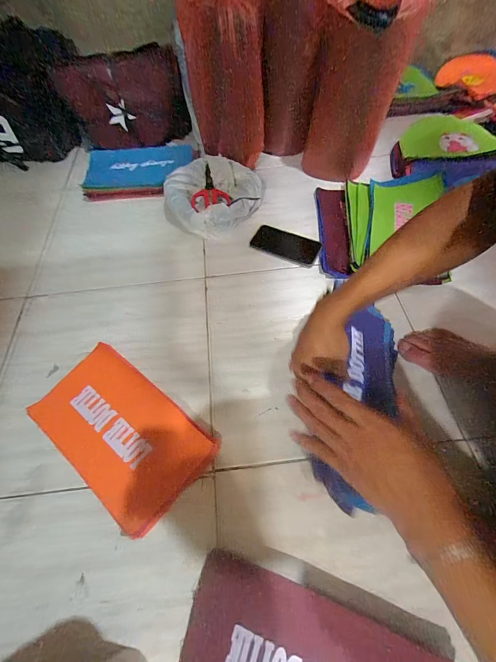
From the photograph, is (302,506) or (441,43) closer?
(302,506)

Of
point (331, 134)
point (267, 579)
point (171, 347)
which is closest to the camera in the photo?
point (267, 579)

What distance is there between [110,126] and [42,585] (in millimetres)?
1136

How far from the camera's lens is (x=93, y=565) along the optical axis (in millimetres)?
402

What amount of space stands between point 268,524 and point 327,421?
0.754 feet

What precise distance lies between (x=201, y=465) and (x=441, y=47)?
1430 millimetres

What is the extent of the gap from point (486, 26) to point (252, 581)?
5.403ft

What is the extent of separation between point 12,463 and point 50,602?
0.211 m

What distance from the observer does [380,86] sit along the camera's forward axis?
764 mm

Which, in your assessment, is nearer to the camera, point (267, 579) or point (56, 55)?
point (267, 579)

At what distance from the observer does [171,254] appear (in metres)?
0.691

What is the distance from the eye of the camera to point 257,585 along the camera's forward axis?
1.255 ft

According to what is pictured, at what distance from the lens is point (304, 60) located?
0.610m

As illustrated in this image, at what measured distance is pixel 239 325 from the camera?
0.592 m

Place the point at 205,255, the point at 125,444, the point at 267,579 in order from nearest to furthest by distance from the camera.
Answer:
1. the point at 267,579
2. the point at 125,444
3. the point at 205,255

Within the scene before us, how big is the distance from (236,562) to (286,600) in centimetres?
7.4

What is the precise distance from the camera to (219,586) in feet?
1.253

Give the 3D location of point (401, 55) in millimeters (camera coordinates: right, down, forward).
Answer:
(369, -658, 703)

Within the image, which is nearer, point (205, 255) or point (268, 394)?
point (268, 394)

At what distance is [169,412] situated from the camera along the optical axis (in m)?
0.494

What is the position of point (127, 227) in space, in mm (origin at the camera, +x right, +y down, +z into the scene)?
(-310, -266, 755)

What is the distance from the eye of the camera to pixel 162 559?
402mm

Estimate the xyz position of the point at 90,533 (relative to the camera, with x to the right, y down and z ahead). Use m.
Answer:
(-0.228, 0.291, 0.423)
